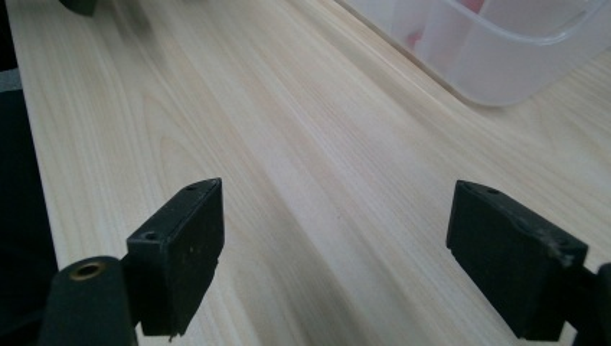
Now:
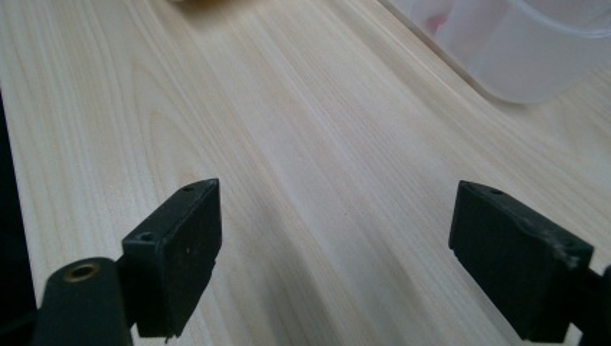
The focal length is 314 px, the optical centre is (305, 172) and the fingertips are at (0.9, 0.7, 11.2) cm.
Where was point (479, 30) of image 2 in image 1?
[450, 44]
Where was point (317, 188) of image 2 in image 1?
[312, 195]
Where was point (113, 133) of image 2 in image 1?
[128, 158]
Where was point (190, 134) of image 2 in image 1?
[196, 155]
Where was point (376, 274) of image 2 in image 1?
[370, 271]
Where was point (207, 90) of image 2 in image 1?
[210, 114]
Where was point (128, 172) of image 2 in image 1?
[143, 191]
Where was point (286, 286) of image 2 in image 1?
[286, 285]
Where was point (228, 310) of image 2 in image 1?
[235, 309]
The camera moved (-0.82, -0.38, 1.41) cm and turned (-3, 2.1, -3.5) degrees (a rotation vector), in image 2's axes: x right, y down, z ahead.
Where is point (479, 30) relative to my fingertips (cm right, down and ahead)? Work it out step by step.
Match in image 1: (450, 44)
Lens distortion: small
Without the rotation = (450, 44) rotated by (3, -2.1, 3.5) degrees = (447, 36)
Disparity in x = 447 - 479 = -32 px
Pixels from centre = 447 - 305 = 142 px
Depth = (focal length · move right - pixels from centre · move ahead) / disparity = (314 · (-0.82) - 142 · 1.41) / (-32) = (-257.48 - 200.22) / (-32) = -457.7 / (-32) = 14.3 cm
Right of the camera = (x - centre x) · depth / focal length = (479 - 305) · 14.3 / 314 = 7.9 cm
Down from the camera = (y - centre y) · depth / focal length = (30 - 172) · 14.3 / 314 = -6.5 cm
From the fingertips = (right, down, depth) - fingertips = (7.9, -6.5, 14.3) - (0.9, 0.7, 11.2) = (7.0, -7.2, 3.1) cm
Would the fingertips close on that exact spot? no
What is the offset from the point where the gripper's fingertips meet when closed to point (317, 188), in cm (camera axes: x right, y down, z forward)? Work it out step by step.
Match in image 1: (312, 195)
Lens distortion: small
Without the rotation = (312, 195) rotated by (3, -2.1, 3.5) degrees = (300, 179)
Disparity in x = 300 - 317 = -17 px
Pixels from centre = 300 - 305 = -5 px
Depth = (focal length · move right - pixels from centre · move ahead) / disparity = (314 · (-0.82) - (-5) · 1.41) / (-17) = (-257.48 - (-7.05)) / (-17) = -250.43 / (-17) = 14.7 cm
Right of the camera = (x - centre x) · depth / focal length = (317 - 305) · 14.7 / 314 = 0.6 cm
Down from the camera = (y - centre y) · depth / focal length = (188 - 172) · 14.7 / 314 = 0.7 cm
From the fingertips = (right, down, depth) - fingertips = (0.6, 0.7, 14.7) - (0.9, 0.7, 11.2) = (-0.3, 0.0, 3.5) cm
Would the fingertips close on that exact spot? no
